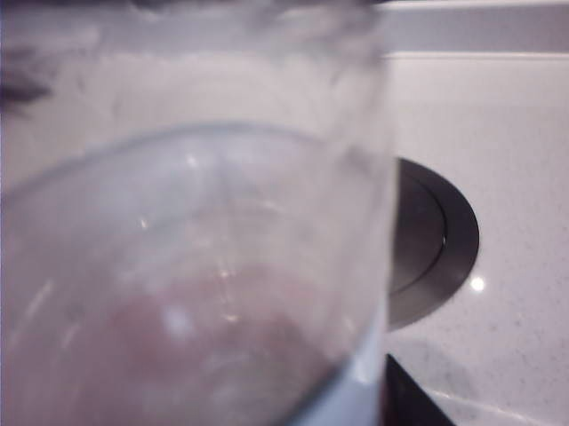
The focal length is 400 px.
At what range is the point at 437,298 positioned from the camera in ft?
0.624

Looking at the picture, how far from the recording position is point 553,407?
5.79 inches

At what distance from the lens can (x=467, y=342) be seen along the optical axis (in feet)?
0.564

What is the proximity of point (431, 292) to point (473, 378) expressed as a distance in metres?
0.043

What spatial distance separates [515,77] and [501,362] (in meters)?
0.306

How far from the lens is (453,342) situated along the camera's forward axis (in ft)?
0.567

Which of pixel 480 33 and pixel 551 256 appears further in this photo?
pixel 480 33

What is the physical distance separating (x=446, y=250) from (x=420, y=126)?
144 mm

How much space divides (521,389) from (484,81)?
30.7 centimetres

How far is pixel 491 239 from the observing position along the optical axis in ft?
0.715

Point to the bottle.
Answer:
[178, 265]

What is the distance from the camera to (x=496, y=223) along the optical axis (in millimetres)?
227

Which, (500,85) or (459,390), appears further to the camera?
(500,85)

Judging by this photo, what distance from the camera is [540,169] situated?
261 millimetres

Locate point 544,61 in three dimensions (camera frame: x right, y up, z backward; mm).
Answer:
(249, 147, -396)

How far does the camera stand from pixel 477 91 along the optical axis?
36.0 centimetres

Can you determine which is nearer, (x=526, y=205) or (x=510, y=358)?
(x=510, y=358)

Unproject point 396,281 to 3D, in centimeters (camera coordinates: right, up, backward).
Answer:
(5.3, -3.5, -20.0)
